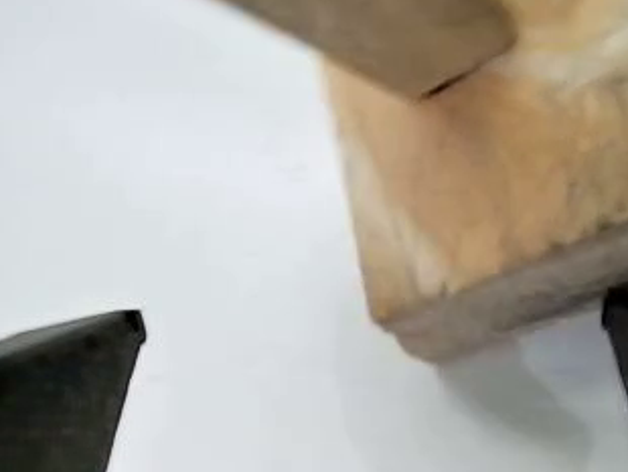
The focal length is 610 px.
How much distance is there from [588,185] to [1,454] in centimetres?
7.6

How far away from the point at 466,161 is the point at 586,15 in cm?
2.5

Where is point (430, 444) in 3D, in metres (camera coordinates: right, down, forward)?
(0.020, 0.036, 0.103)

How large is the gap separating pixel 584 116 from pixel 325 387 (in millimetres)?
68

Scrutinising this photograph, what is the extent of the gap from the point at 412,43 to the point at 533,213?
1.09 inches

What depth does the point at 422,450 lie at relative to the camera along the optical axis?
103mm

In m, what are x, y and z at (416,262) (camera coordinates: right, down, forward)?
(0.016, 0.004, 0.094)

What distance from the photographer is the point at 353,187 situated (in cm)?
10.7

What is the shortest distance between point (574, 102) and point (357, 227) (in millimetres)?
38

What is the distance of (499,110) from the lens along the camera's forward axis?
92 mm

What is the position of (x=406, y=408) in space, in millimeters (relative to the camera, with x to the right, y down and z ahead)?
(17, 31, 108)

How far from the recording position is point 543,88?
88 millimetres

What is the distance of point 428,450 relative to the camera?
10.3 centimetres

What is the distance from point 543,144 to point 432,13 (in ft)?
0.076

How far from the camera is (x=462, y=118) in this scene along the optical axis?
3.61 inches

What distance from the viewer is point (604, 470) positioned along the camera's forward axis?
0.285 ft

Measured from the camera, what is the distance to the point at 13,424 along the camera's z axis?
65 mm

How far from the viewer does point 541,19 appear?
0.092 meters
